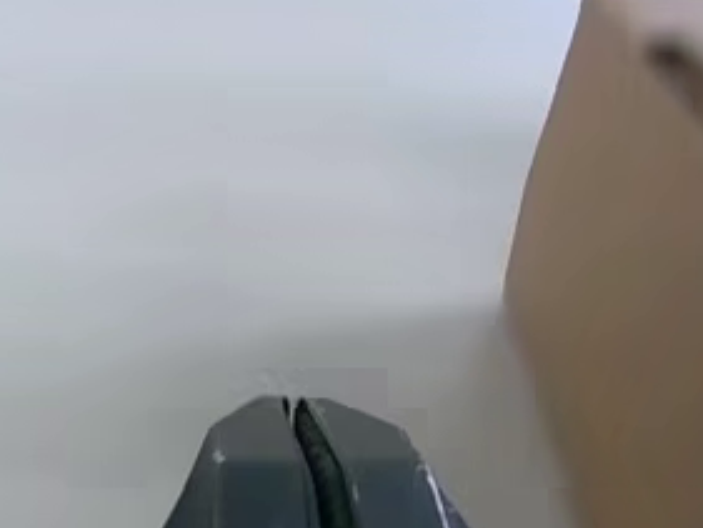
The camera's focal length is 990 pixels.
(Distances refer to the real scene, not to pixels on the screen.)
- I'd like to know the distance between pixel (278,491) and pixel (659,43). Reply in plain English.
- I'd say 4 inches.
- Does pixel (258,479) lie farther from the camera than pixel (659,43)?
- nope
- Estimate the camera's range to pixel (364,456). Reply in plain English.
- The depth is 3 inches.
